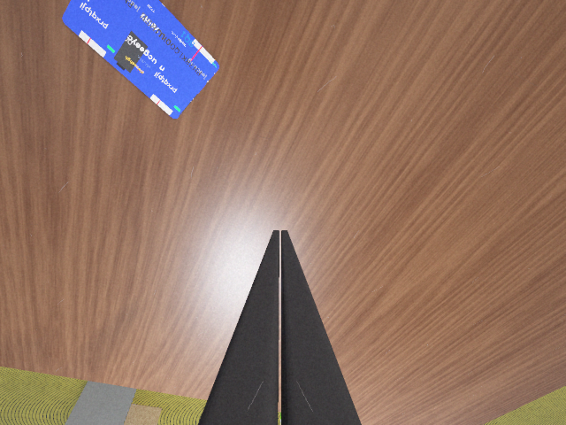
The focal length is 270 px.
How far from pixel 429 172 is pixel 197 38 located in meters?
0.21

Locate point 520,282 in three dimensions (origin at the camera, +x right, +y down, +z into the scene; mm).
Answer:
(287, 85, 326)

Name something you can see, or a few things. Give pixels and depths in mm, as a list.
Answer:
- card [145,48]: 181 mm

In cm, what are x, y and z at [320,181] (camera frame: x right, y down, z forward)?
(3.4, -2.7, 24.2)

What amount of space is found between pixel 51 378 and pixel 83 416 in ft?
1.50

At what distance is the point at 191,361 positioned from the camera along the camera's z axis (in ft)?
1.32

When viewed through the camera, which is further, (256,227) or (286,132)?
(256,227)

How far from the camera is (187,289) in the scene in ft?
1.04

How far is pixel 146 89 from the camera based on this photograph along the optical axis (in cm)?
19.5

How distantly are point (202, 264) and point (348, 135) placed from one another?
0.651 feet

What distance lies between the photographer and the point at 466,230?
0.912ft

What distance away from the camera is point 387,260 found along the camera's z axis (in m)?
0.30

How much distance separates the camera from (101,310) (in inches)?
13.07

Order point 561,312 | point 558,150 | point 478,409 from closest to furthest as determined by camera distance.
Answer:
point 558,150, point 561,312, point 478,409

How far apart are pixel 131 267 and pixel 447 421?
2.256 ft

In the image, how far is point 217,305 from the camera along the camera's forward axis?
0.33m

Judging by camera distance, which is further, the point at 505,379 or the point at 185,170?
the point at 505,379

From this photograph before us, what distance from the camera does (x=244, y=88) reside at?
0.649 ft
